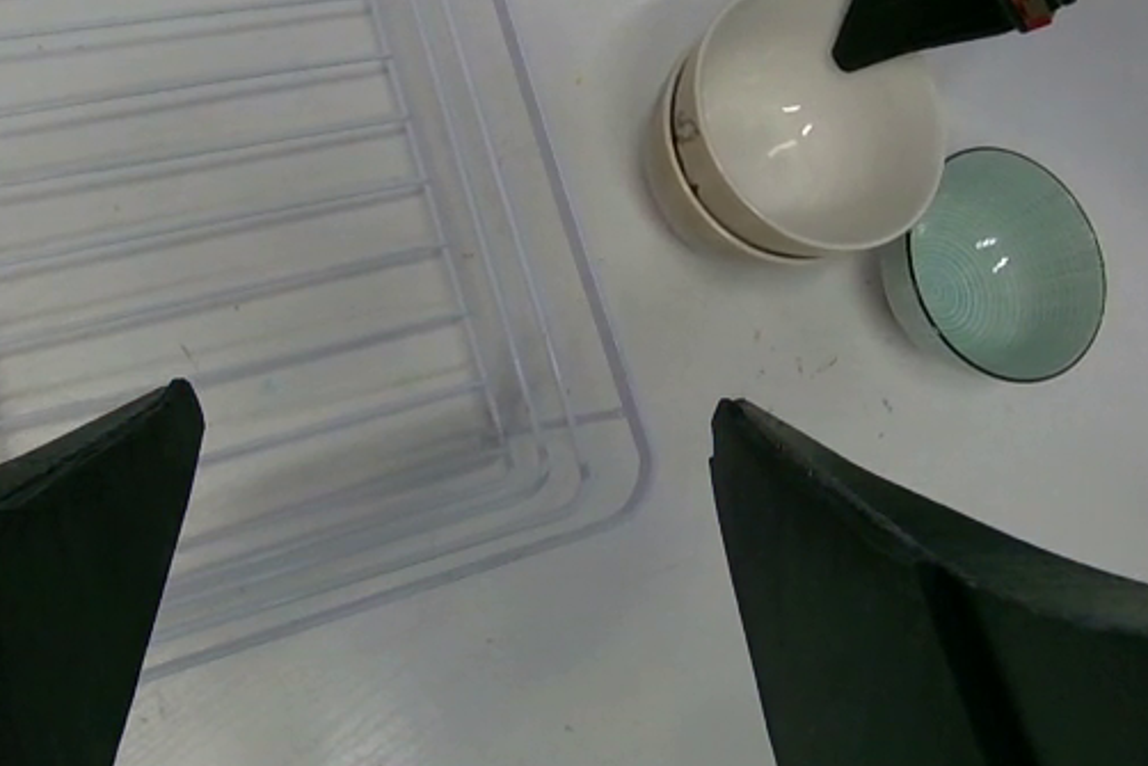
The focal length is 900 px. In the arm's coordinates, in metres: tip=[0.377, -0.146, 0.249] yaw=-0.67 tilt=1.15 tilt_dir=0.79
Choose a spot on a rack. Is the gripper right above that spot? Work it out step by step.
Rack: at (142, 106)
Where the gripper would land: (332, 487)
Offset right in the picture: about -0.091 m
Offset up in the picture: about 0.158 m
Picture right, in the arm's axes = (cos(yaw), sin(yaw)) = (cos(-0.67), sin(-0.67)) = (0.784, -0.621)
Picture up, in the arm's axes = (-sin(yaw), cos(yaw)) = (0.621, 0.784)
Move = offset right * picture right + offset up * picture up = -0.091 * (0.784, -0.621) + 0.158 * (0.621, 0.784) = (0.027, 0.180) m
Target = tip + move = (0.377, -0.146) + (0.027, 0.180) = (0.404, 0.034) m
Distance to move = sqrt(0.027^2 + 0.180^2) = 0.182 m
Lined up (within 0.02 m)? 0.182 >= 0.02, so no
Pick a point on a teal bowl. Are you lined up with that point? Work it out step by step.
Teal bowl: at (998, 277)
Where the gripper would land: (332, 487)
Offset right in the picture: about 0.324 m
Offset up in the picture: about 0.111 m
Picture right, in the arm's axes = (cos(yaw), sin(yaw)) = (cos(-0.67), sin(-0.67)) = (0.784, -0.621)
Picture up, in the arm's axes = (-sin(yaw), cos(yaw)) = (0.621, 0.784)
Move = offset right * picture right + offset up * picture up = 0.324 * (0.784, -0.621) + 0.111 * (0.621, 0.784) = (0.323, -0.114) m
Target = tip + move = (0.377, -0.146) + (0.323, -0.114) = (0.700, -0.260) m
Distance to move = sqrt(0.323^2 + (-0.114)^2) = 0.343 m
Lined up (within 0.02 m)? 0.343 >= 0.02, so no
